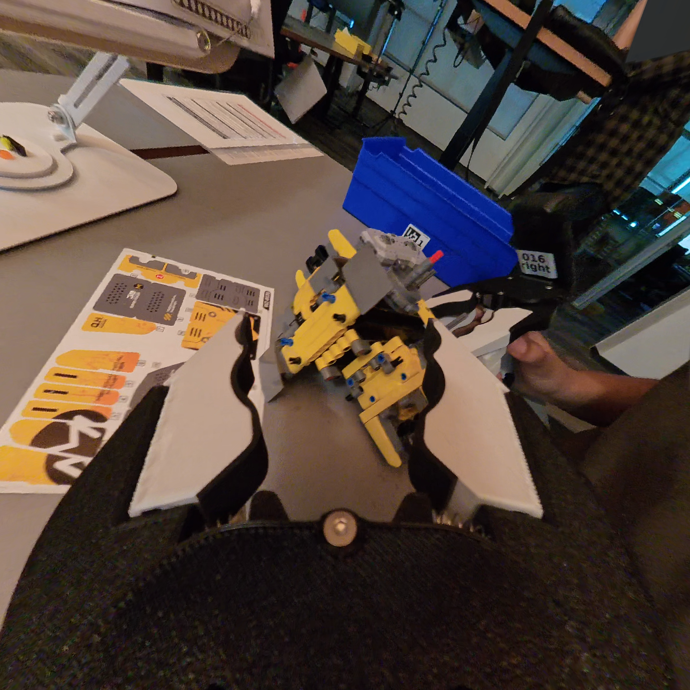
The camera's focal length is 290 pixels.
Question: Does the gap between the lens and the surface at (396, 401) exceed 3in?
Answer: yes

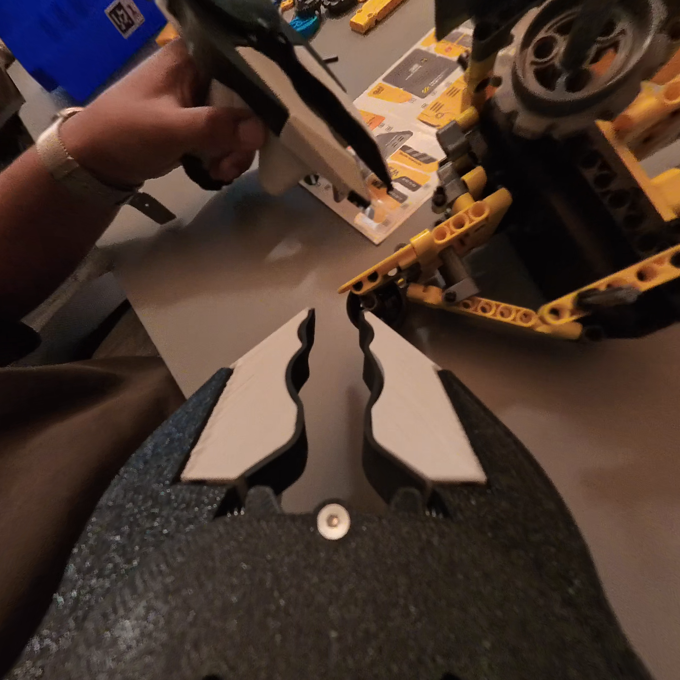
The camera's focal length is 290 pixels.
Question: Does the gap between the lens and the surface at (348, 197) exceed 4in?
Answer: yes

